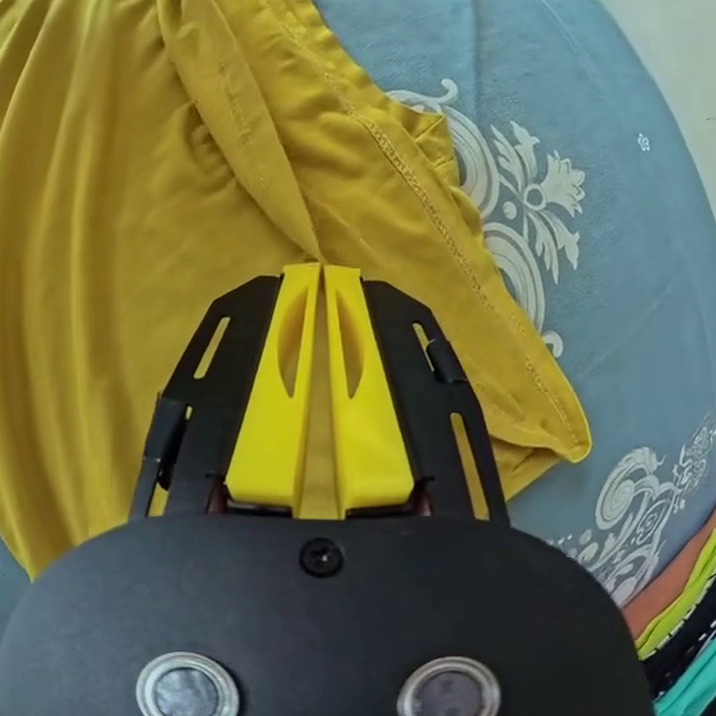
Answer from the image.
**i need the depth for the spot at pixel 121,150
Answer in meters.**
0.180 m.

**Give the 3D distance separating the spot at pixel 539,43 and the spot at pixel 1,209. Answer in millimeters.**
523 mm.

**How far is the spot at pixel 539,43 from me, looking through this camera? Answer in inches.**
10.4 in.

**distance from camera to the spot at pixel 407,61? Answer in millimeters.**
235 mm.

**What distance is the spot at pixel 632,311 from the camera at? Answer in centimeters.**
30.2 cm.

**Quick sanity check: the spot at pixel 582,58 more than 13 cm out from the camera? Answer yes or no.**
Yes.

